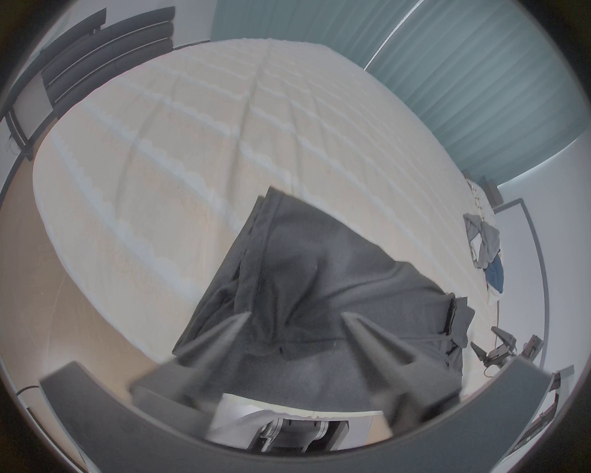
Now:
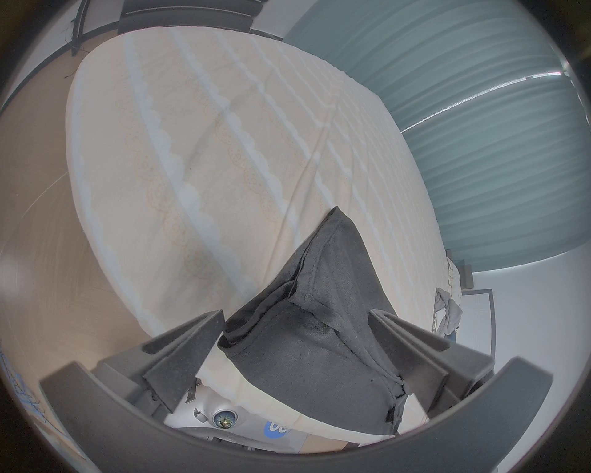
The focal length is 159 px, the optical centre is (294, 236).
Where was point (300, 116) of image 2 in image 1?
[214, 102]
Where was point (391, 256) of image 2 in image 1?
[384, 195]
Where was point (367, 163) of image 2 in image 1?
[318, 109]
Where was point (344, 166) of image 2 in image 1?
[283, 123]
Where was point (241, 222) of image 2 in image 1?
[168, 230]
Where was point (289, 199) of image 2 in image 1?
[213, 185]
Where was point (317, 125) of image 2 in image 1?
[236, 100]
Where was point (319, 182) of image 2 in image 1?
[250, 152]
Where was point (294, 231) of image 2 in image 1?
[226, 215]
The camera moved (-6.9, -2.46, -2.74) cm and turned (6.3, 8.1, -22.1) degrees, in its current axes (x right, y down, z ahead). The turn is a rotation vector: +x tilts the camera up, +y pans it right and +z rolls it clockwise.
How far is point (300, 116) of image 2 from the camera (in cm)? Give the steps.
In image 1: (214, 102)
Lens distortion: too large to triangulate
Estimated depth: about 20.3 cm
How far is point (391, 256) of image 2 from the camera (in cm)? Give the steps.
In image 1: (384, 195)
Lens distortion: too large to triangulate
Estimated depth: about 28.6 cm
